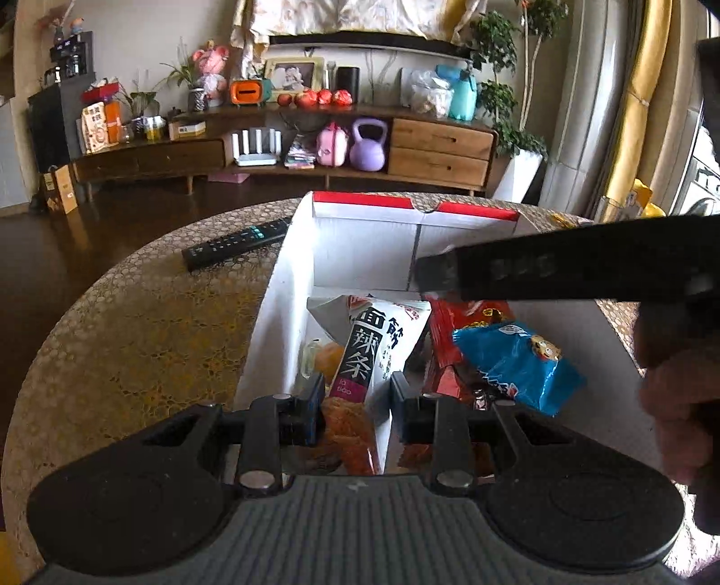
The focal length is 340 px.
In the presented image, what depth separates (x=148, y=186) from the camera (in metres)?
1.72

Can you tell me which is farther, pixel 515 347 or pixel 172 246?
pixel 172 246

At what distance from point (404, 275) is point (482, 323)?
12.6 cm

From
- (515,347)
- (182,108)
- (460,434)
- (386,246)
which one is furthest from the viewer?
(182,108)

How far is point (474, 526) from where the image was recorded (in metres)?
0.05

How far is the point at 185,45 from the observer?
1.31 m

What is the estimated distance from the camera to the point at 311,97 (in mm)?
1396

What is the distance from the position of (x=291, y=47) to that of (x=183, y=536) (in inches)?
77.68

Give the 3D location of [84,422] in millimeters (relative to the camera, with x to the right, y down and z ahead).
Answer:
(-223, 100, 195)

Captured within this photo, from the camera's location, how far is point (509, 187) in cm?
152.1

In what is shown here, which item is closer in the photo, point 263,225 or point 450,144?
point 263,225

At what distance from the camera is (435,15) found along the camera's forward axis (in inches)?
46.14

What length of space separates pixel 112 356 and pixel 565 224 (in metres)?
0.72

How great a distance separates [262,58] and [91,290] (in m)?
1.63

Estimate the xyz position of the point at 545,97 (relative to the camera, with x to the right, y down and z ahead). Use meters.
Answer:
(0.983, -1.058, 1.320)

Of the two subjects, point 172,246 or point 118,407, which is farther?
point 172,246

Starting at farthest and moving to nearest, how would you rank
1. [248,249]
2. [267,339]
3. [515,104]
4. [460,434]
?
[515,104] → [248,249] → [267,339] → [460,434]

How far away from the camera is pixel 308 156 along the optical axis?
1.53 m

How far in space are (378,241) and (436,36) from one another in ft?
5.23

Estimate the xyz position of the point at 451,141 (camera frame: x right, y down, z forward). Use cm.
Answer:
(43.7, -73.5, 140.3)

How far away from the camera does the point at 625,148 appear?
3.601 feet

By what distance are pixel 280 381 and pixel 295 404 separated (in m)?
0.09

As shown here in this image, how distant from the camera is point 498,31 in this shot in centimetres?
106.6
